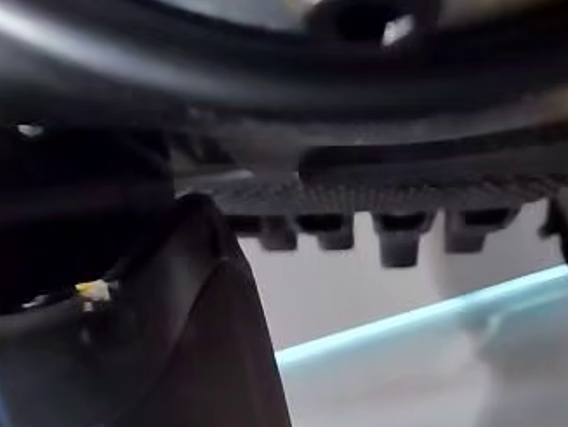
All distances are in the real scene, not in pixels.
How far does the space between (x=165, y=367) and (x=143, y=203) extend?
0.072ft

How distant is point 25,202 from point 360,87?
0.045 metres

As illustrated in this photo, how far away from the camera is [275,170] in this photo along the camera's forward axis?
2.93 inches

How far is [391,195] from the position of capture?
8.0 cm

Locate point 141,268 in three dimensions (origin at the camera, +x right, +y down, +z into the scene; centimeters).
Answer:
(-1.7, 0.7, 6.4)

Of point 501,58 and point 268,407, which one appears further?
point 268,407

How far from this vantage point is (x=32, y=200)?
7.1 centimetres

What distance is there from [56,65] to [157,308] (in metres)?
0.029

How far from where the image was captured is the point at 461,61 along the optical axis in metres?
0.057

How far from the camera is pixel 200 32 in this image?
59mm

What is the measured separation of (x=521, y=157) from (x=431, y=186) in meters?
0.013

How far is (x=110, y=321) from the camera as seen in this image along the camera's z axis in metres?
0.060

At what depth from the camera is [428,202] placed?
0.268 feet

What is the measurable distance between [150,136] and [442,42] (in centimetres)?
3.9

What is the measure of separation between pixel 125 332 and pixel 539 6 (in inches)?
2.24

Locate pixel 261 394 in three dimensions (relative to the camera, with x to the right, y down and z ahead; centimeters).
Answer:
(-0.3, 2.8, 7.7)

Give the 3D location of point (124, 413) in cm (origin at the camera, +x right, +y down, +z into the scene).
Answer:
(-1.9, 2.4, 6.1)

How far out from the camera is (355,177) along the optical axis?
74 mm

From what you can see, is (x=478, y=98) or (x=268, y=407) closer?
(x=478, y=98)

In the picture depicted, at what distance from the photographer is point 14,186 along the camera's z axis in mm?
71

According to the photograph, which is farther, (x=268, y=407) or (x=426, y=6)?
(x=268, y=407)
